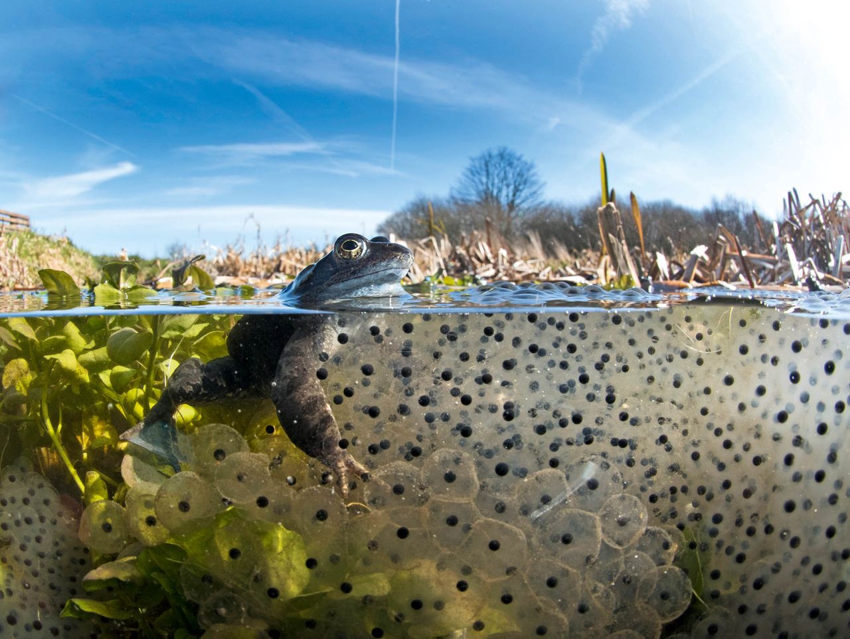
the frog - width ... 3.6 cm.
the frog egg at column 403, row 544 span across ... 0.9 cm.
measured distance the frog egg at column 403, row 544 to the aquatic plant stem at column 58, row 442 ... 7.0 cm.
